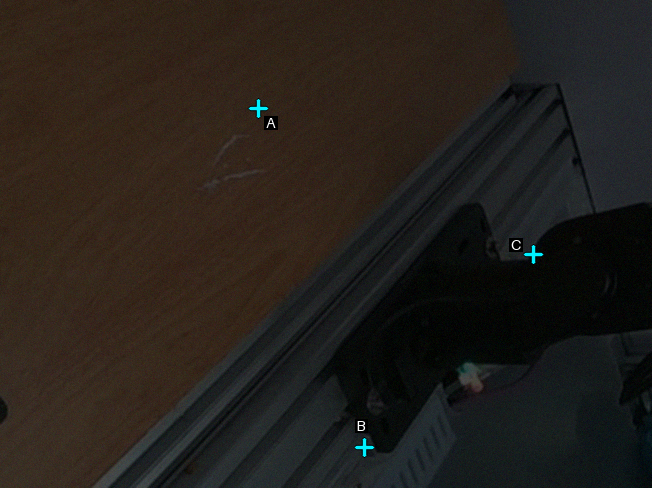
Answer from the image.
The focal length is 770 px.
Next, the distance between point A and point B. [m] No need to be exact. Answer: 0.20
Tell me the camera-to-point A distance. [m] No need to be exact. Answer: 0.40
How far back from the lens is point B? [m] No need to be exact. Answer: 0.44
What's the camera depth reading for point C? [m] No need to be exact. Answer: 0.44
